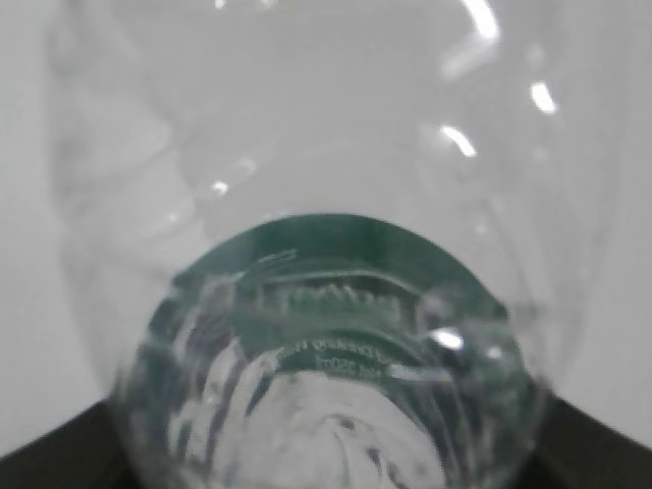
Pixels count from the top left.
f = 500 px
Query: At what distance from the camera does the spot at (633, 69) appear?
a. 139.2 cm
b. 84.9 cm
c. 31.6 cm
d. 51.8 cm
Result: c
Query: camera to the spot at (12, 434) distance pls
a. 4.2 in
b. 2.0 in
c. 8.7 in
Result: c
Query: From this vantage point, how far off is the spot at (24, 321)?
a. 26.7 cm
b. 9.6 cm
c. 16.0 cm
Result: a
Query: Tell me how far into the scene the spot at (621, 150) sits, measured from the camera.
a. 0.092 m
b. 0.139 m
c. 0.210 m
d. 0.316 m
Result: d
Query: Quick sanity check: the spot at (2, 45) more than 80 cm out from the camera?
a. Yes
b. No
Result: b
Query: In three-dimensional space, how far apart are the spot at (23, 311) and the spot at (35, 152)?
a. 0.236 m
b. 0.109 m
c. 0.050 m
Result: b
